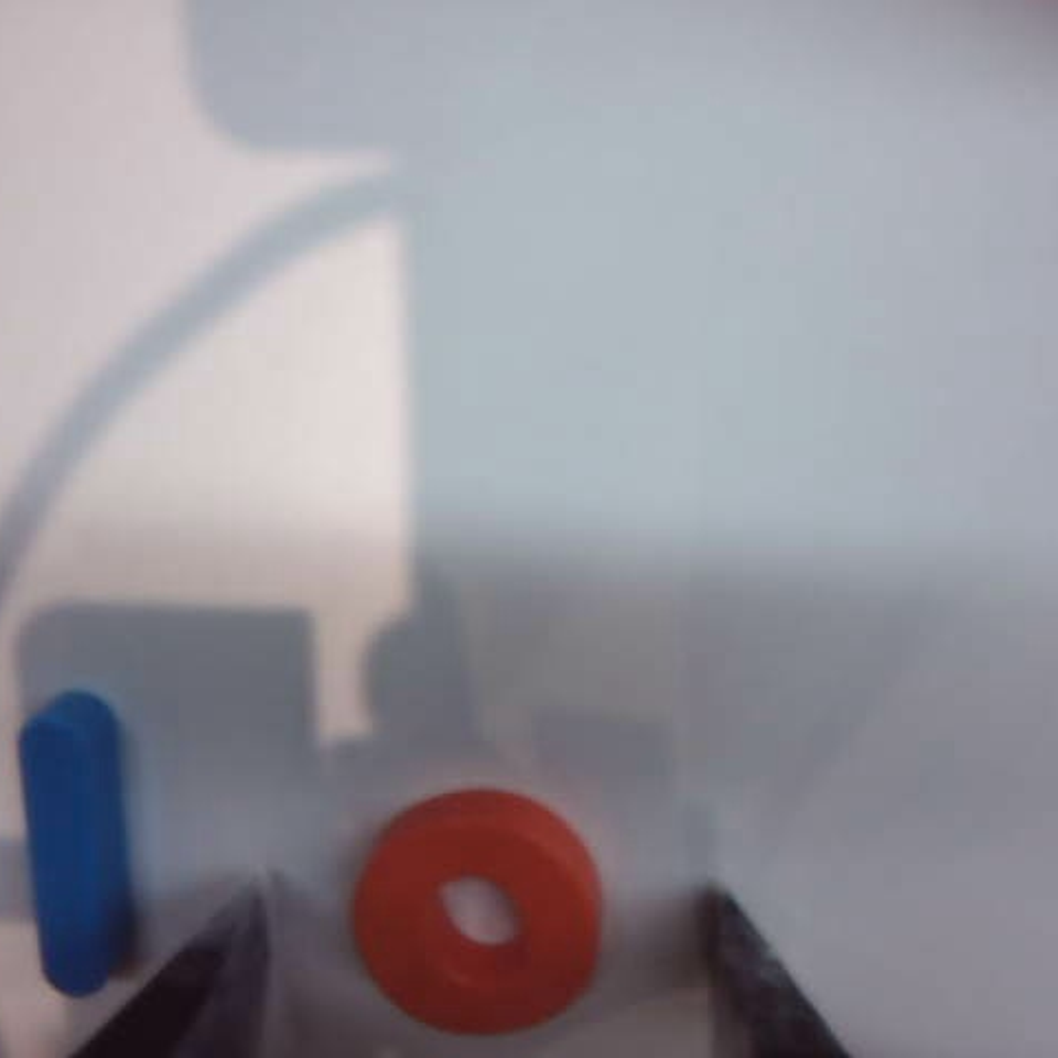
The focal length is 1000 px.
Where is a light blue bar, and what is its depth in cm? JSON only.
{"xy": [78, 838], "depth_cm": 9.9}
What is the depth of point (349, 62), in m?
0.083
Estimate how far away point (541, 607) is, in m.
0.096
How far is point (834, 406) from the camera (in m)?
0.089
